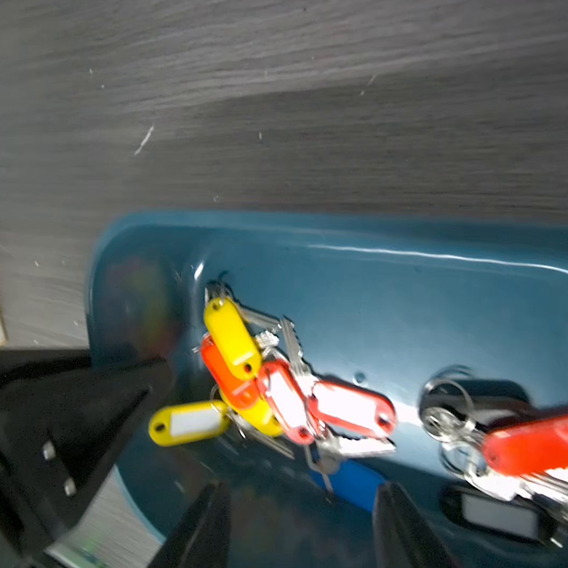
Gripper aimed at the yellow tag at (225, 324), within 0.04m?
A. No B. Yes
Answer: A. No
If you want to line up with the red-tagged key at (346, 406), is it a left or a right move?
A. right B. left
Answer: A. right
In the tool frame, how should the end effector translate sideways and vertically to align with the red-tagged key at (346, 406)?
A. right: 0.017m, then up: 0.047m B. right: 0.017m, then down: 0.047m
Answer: B. right: 0.017m, then down: 0.047m
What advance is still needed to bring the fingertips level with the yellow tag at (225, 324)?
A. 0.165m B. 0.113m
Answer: B. 0.113m
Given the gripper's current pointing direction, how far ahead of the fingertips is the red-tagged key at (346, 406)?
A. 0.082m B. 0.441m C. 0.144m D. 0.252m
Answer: A. 0.082m
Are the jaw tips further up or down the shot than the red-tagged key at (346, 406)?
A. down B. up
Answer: A. down
